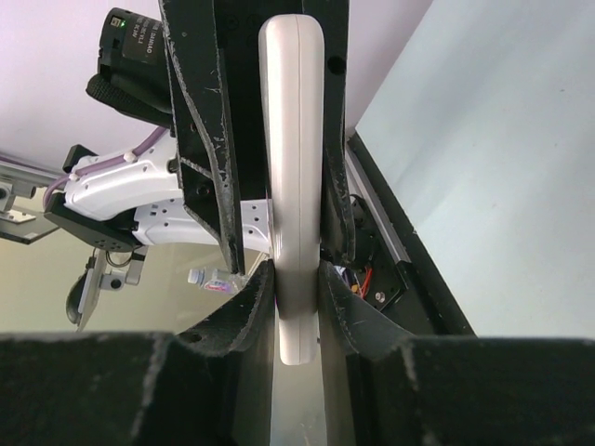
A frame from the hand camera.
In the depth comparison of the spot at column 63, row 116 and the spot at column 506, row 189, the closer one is the spot at column 506, row 189.
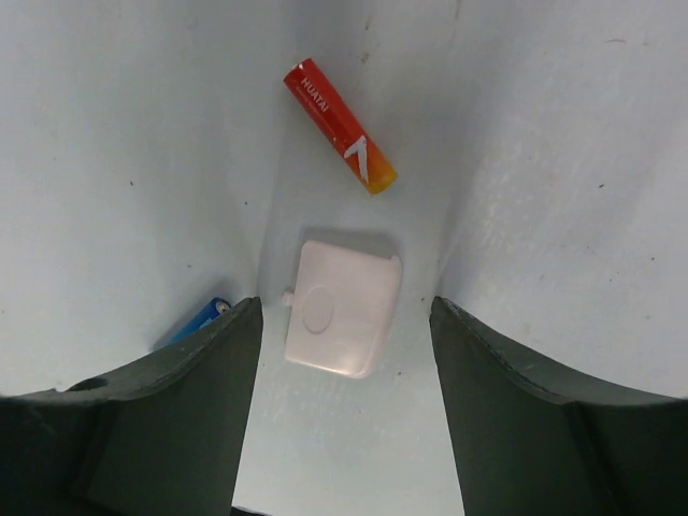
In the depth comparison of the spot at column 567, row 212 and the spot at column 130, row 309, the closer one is the spot at column 567, row 212.
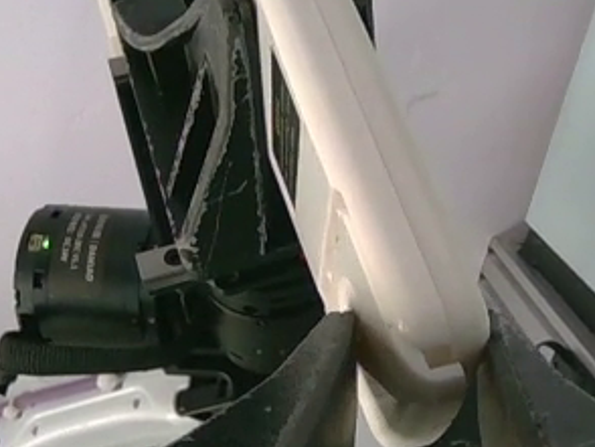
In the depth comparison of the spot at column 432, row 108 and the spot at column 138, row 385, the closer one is the spot at column 138, row 385.
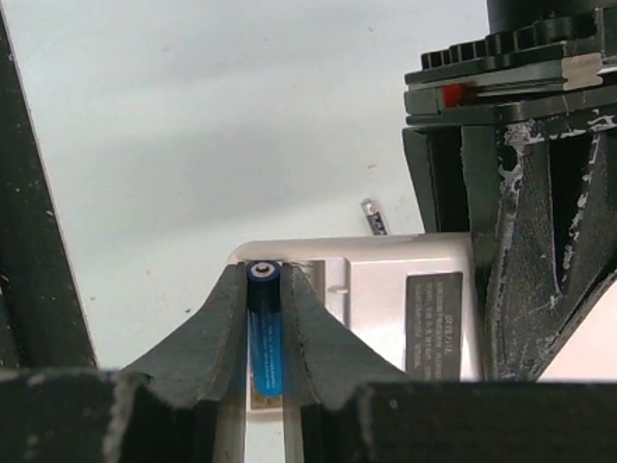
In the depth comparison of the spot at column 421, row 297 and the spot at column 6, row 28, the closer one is the spot at column 421, row 297.
